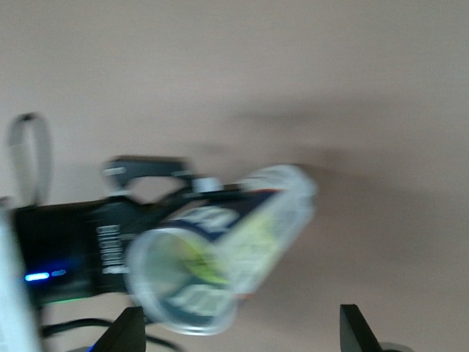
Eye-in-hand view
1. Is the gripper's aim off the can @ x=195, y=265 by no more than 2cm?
No
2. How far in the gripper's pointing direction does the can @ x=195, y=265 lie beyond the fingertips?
Along where the gripper points, the separation between its tips and the can @ x=195, y=265 is 5.8cm.
